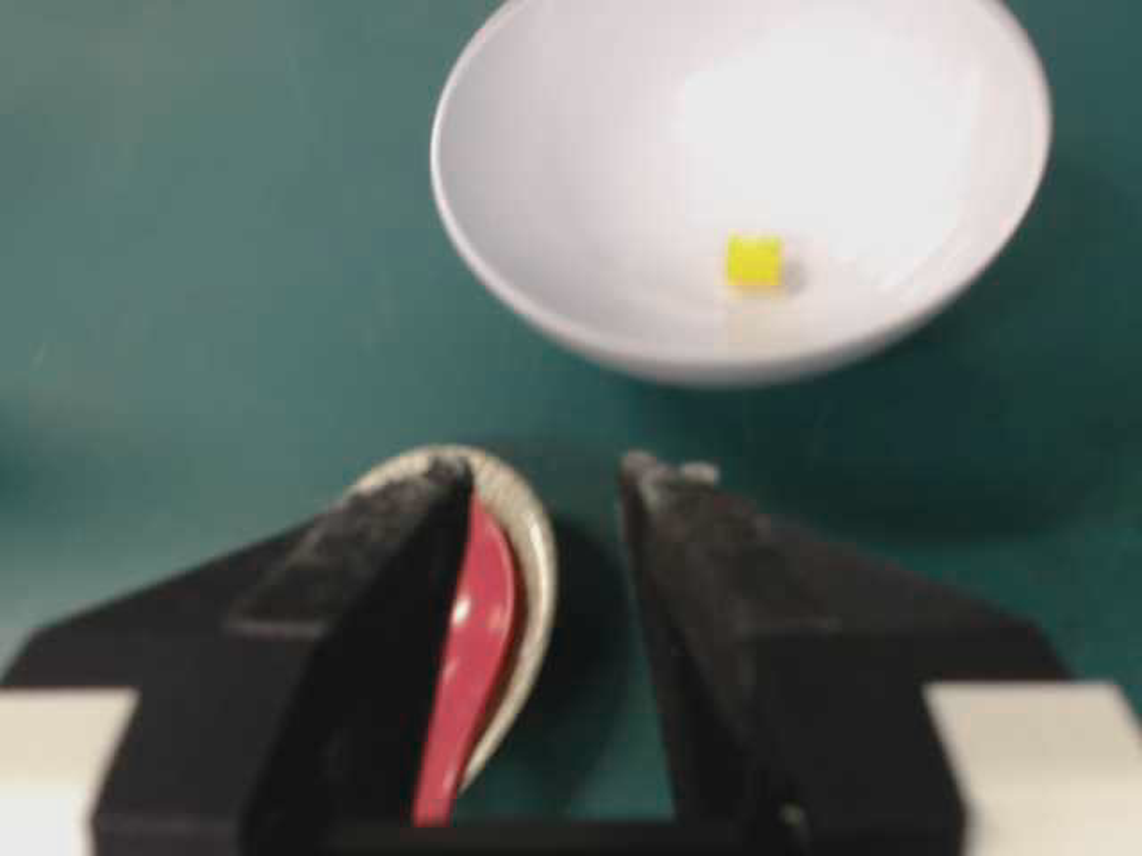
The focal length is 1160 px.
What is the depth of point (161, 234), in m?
0.41
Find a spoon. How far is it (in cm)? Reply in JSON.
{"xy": [468, 662], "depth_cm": 28.2}
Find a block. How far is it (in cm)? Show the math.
Position in the image: (753, 259)
Endpoints: (725, 263), (780, 263)
Apparent size = 780 - 725 = 55 px
Actual size: about 1.6 cm
Depth = focal length * actual size / apparent size = 1160 * 1.6 / 55 = 33.7 cm
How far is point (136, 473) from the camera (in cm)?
35.5
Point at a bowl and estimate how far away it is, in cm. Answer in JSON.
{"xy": [537, 266], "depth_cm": 32.4}
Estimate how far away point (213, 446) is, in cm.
35.6
